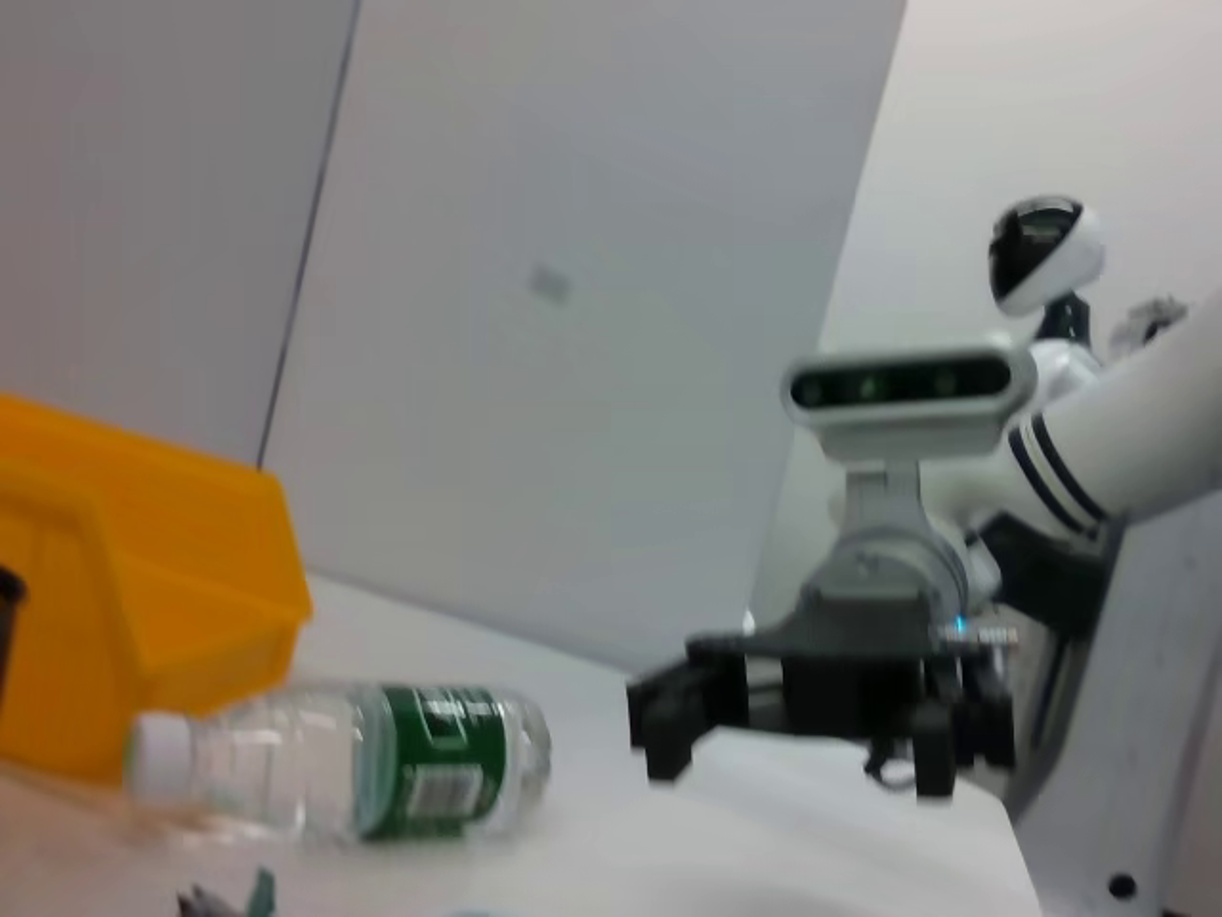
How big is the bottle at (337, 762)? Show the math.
True span ~ 17.7 cm
Edge pixels: (126, 762), (548, 762)
Span in the image = 548 - 126 = 422 px
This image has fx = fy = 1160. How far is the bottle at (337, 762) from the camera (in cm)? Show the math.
Depth = focal length * true span / span in the image = 1160 * 17.7 / 422 = 48.7 cm
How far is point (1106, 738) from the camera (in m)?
2.03
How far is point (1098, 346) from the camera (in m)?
2.27
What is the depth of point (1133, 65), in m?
2.43
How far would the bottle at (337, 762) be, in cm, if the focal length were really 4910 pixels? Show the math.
Depth = focal length * true span / span in the image = 4910 * 17.7 / 422 = 205.9 cm
